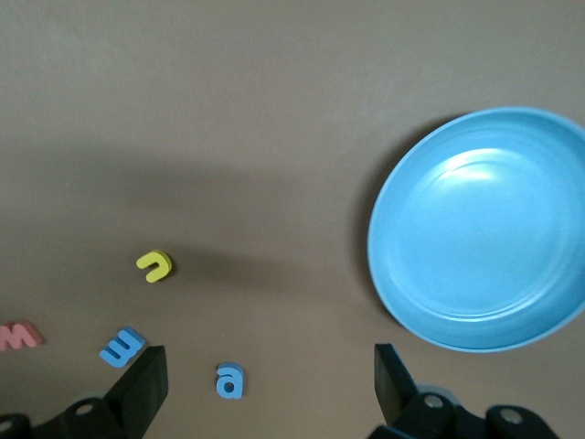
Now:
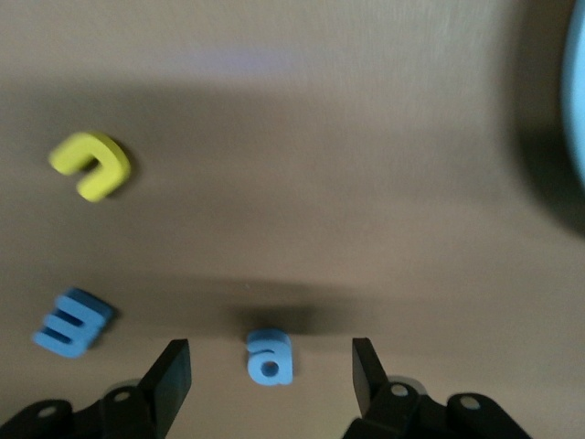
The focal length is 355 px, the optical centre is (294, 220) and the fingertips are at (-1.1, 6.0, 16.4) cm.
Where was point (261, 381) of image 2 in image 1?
[223, 395]
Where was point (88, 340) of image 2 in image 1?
[129, 358]
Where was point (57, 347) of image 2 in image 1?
[111, 360]
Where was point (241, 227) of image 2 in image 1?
[223, 303]
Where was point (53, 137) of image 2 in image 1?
[139, 250]
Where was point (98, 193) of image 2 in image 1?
[154, 278]
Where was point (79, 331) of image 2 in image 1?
[126, 352]
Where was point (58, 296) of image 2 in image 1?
[120, 330]
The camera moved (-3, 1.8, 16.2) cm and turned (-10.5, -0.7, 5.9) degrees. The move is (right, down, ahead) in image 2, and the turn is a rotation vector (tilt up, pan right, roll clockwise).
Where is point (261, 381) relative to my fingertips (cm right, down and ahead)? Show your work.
In image 1: (223, 395)
Lens distortion: small
With the camera's turn undone = (223, 395) rotated by (10.5, 0.7, -5.9) degrees = (246, 325)
Shift in y = 325 - 381 = -56 px
Pixels from centre = 325 - 220 = 105 px
Depth = (focal length * move down - pixels from centre * move ahead) / shift = (355 * 1.8 - 105 * 16.2) / (-56) = (639 - 1701) / (-56) = -1062 / (-56) = 19.0 cm
Right of the camera = (x - centre x) * depth / focal length = (261 - 294) * 19.0 / 355 = -1.8 cm
Down from the camera = (y - centre y) * depth / focal length = (381 - 220) * 19.0 / 355 = 8.6 cm
From the fingertips = (right, down, depth) - fingertips = (-1.8, 8.6, 19.0) - (-1.1, 6.0, 16.4) = (-0.7, 2.6, 2.6) cm
Would the fingertips close on that exact spot? no
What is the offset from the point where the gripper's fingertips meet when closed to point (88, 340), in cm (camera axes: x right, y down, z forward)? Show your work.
In image 1: (129, 358)
Lens distortion: small
With the camera's turn undone = (129, 358) rotated by (10.5, 0.7, -5.9) degrees = (154, 302)
Shift in x = 154 - 88 = 66 px
Pixels from centre = 154 - 294 = -140 px
Depth = (focal length * move right - pixels from centre * move ahead) / shift = (355 * (-3) - (-140) * 16.2) / 66 = (-1065 - (-2268)) / 66 = 1203 / 66 = 18.2 cm
Right of the camera ~ -10.7 cm
Down from the camera ~ 6.3 cm
From the fingertips = (right, down, depth) - fingertips = (-10.7, 6.3, 18.2) - (-1.1, 6.0, 16.4) = (-9.6, 0.3, 1.8) cm
Would the fingertips close on that exact spot? no
